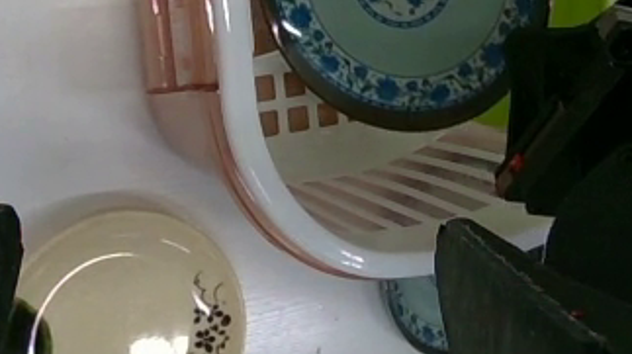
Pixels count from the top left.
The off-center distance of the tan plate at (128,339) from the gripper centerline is 6.8 cm left.
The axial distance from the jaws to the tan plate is 11.0 cm.
